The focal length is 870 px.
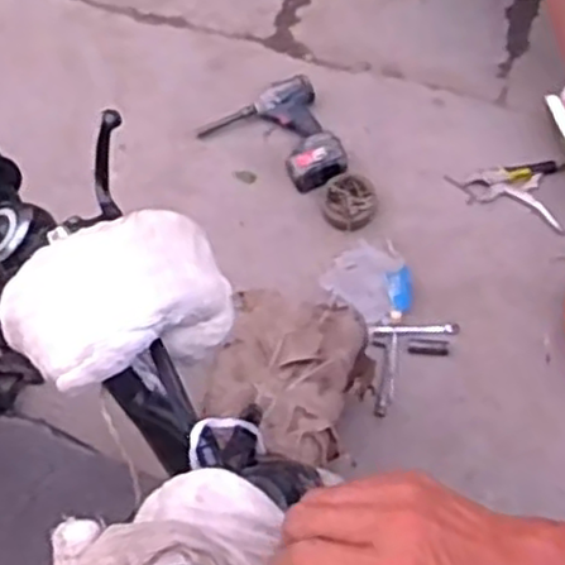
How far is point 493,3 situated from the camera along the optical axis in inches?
76.39

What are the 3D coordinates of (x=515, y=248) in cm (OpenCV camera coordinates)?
(44.5, -6.5, 164.0)

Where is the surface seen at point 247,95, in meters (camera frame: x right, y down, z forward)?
(-0.071, -0.387, 1.840)

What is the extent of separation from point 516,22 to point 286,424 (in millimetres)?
1123

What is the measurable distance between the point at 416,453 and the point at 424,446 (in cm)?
1.8

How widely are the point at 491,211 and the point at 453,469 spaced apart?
0.52 meters

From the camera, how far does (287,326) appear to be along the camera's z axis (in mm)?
1385

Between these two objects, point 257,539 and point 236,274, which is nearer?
point 257,539

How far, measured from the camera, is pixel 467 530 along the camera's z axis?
45.4 cm

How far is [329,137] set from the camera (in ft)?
5.63

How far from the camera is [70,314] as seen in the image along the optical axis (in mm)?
577

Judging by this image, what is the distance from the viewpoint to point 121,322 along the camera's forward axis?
1.848 ft

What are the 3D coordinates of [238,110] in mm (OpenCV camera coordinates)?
(-88, -352, 1822)

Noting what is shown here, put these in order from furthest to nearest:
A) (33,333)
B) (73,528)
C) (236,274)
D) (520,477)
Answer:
1. (236,274)
2. (520,477)
3. (33,333)
4. (73,528)

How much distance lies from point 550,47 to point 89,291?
59.66 inches

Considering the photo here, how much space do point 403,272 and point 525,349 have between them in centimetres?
27.1

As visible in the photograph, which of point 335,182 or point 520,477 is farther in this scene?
point 335,182

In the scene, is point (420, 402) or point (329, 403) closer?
point (329, 403)

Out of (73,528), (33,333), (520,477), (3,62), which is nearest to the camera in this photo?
(73,528)

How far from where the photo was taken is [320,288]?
1.63m

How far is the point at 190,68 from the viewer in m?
1.87

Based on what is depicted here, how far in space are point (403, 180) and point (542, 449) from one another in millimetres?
603

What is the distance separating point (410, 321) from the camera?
63.64 inches
